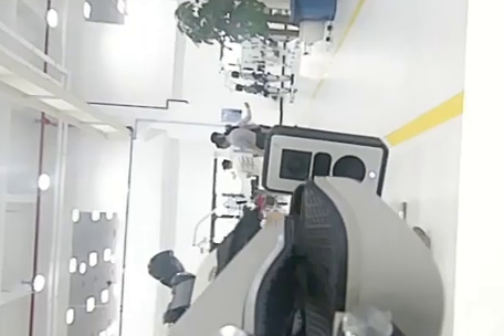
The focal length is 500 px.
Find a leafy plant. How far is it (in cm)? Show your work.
Position in the image: (220, 21)
Edges: (179, 28), (271, 12)
Span in the image = sqrt((271 - 179)^2 + (28 - 12)^2) = 93 px
Actual span ≈ 111.8 cm
Distance from the camera = focal length * actual span / span in the image = 500 * 111.8 / 93 = 601.1 cm
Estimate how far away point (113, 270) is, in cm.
710.4
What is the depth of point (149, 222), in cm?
714.9
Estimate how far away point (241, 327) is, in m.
0.096
